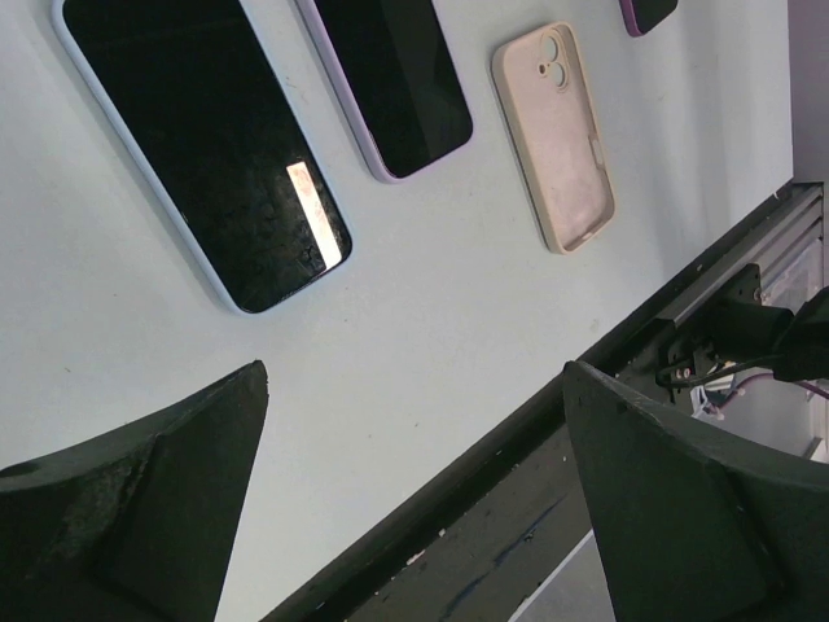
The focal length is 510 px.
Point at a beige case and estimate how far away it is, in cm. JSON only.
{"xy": [536, 70], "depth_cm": 34.4}
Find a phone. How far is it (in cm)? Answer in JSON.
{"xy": [176, 70], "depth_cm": 21.2}
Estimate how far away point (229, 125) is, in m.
0.226
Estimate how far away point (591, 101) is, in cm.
37.5
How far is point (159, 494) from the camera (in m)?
0.088
